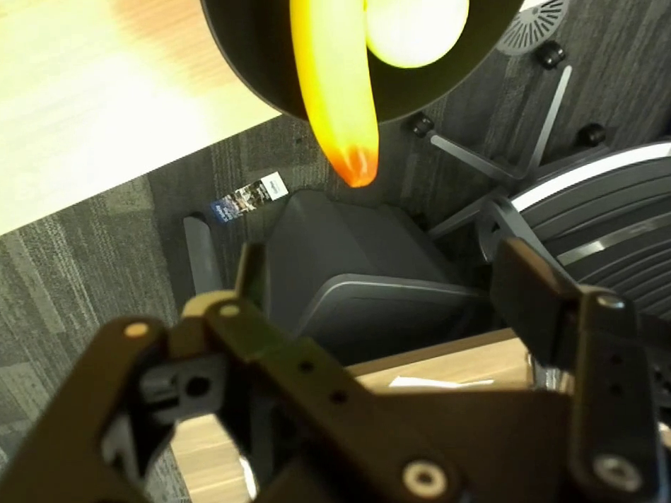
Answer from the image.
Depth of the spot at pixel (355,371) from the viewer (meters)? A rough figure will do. Around 1.0 m
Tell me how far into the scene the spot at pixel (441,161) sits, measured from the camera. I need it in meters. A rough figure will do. Around 1.6 m
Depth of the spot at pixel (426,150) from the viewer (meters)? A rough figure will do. Around 1.5 m
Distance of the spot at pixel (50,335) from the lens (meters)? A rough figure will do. Around 1.6 m
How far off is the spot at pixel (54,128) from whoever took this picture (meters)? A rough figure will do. Around 0.3 m
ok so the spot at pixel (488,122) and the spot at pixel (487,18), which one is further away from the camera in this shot The spot at pixel (488,122)
